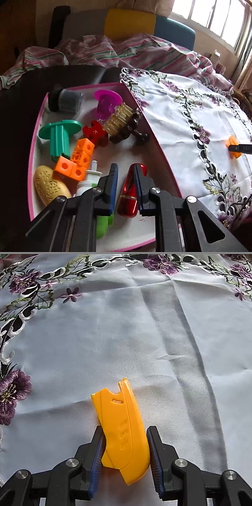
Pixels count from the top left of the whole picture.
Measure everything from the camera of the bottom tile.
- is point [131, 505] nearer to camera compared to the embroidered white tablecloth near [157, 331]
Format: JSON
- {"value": true}
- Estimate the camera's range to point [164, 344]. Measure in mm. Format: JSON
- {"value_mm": 161}
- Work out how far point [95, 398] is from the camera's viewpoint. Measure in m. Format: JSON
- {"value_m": 0.110}
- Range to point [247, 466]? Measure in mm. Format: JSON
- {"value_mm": 110}
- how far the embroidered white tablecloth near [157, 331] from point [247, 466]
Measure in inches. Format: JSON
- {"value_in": 6.4}
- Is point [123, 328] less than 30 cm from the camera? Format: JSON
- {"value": true}
